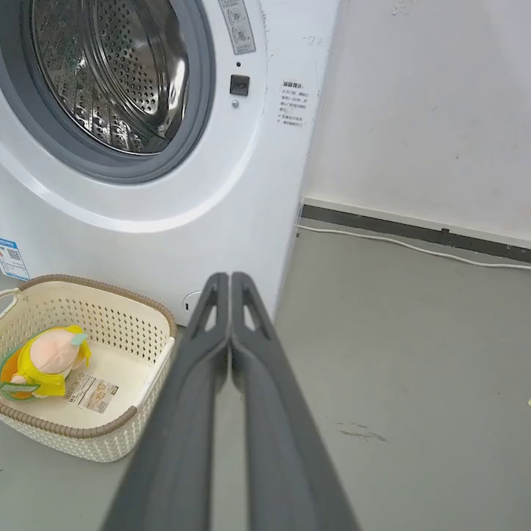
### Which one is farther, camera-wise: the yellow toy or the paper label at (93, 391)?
The farther one is the paper label.

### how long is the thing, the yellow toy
Maybe 5.8 inches.

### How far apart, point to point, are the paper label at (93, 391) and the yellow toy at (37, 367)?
I get 5.0 inches.

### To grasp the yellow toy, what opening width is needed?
Approximately 3.8 inches.

